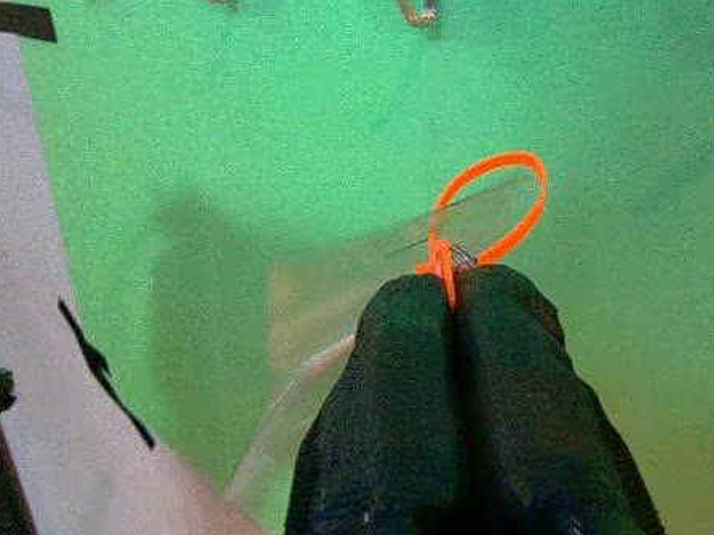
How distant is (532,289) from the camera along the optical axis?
0.291 feet

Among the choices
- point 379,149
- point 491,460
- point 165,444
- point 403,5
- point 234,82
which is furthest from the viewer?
point 165,444

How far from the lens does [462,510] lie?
6.0 centimetres

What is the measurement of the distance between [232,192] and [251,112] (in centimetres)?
4.1

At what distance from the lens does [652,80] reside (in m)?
0.140

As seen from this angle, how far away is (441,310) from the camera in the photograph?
0.083 meters

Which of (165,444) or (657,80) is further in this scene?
(165,444)

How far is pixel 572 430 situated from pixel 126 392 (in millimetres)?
415

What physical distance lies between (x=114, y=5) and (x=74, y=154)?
11.0 centimetres

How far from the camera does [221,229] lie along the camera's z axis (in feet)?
0.935

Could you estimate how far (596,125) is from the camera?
153mm

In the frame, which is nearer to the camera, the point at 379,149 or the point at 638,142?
the point at 638,142

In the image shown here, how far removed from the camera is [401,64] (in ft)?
0.609

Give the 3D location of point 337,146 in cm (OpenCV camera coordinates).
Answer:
(-0.6, -4.1, 21.6)

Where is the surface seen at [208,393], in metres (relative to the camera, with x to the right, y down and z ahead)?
(-0.079, 0.067, 0.353)

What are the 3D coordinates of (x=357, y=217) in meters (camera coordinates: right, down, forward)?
(0.000, -0.017, 0.223)

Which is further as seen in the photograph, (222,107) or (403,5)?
(222,107)

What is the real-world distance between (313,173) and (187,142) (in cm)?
7.7

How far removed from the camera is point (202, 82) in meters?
0.254

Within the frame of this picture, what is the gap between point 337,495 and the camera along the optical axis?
6.1 centimetres

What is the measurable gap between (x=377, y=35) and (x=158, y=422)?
31.0cm

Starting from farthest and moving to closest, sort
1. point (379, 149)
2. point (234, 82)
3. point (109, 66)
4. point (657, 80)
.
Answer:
point (109, 66) → point (234, 82) → point (379, 149) → point (657, 80)

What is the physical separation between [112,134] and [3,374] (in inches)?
6.64
